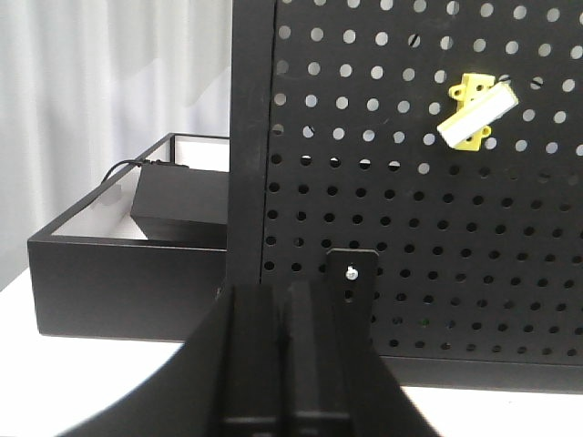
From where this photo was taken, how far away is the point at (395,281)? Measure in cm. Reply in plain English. Estimated at 25.8 cm.
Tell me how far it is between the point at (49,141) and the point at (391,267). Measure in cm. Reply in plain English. 86.1 cm
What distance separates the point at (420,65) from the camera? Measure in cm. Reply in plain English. Roughly 21.9 cm from the viewpoint.
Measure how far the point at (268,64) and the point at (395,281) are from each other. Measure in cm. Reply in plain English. It's about 14.0 cm.
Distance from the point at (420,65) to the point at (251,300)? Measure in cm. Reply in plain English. approx 16.5 cm
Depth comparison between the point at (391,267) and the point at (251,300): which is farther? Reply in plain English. The point at (391,267) is the more distant one.
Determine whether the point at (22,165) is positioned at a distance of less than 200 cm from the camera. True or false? true
